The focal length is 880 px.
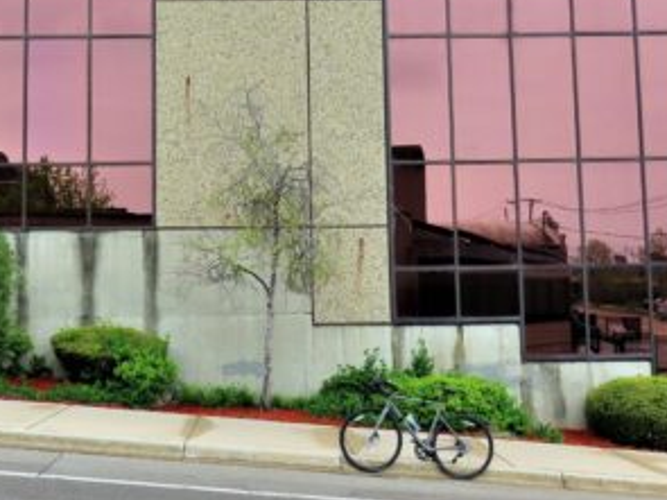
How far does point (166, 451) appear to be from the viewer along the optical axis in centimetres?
1022

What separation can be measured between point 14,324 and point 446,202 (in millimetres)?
7829

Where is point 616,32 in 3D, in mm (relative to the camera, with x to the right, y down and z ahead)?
(5193, -4019, 16460)

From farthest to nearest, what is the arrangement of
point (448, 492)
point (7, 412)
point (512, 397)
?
point (512, 397), point (7, 412), point (448, 492)

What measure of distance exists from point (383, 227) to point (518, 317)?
111 inches

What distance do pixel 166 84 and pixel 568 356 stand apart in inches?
334

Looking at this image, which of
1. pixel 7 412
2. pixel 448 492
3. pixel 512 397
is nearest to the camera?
pixel 448 492

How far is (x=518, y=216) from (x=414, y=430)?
6580 mm

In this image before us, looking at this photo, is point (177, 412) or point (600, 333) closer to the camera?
point (177, 412)

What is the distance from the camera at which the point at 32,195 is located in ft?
50.1

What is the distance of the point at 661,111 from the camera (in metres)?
16.5

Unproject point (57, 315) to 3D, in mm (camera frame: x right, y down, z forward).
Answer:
(-4749, 1129, 14952)

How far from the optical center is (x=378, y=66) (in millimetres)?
15803

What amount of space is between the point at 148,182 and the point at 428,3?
240 inches

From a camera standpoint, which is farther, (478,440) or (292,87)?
(292,87)

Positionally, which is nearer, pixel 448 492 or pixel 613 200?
pixel 448 492

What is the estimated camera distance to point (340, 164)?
15.6 m

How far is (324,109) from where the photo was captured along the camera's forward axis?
15682 mm

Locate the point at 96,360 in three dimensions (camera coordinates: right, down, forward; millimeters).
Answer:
(-3668, 1706, 13501)

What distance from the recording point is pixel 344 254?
50.7 ft

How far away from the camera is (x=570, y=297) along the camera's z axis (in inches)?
633

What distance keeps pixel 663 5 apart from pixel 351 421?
10724mm

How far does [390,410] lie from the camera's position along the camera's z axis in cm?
1066
